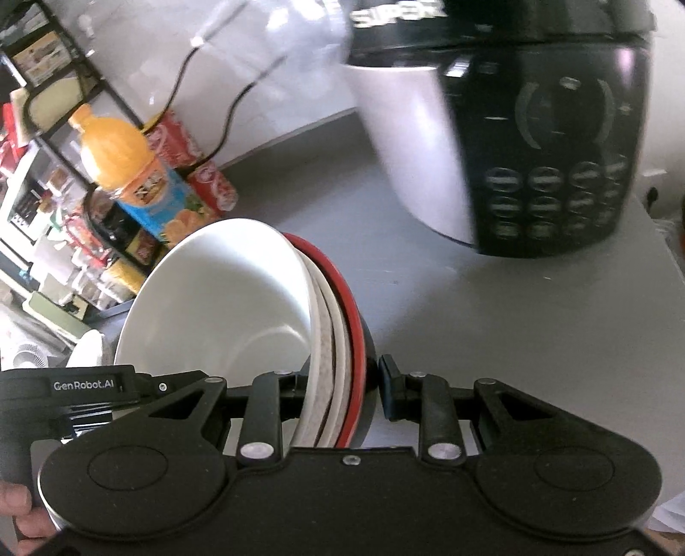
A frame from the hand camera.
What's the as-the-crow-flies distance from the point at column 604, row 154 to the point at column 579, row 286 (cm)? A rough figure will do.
About 13cm.
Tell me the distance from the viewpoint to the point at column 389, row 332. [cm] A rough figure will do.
27cm.
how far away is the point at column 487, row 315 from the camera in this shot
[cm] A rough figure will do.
About 24cm.
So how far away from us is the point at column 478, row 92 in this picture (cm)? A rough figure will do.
The camera is 12cm from the point at column 478, row 92.
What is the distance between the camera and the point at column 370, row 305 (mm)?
About 289mm from the camera.
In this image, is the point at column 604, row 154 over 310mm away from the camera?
no
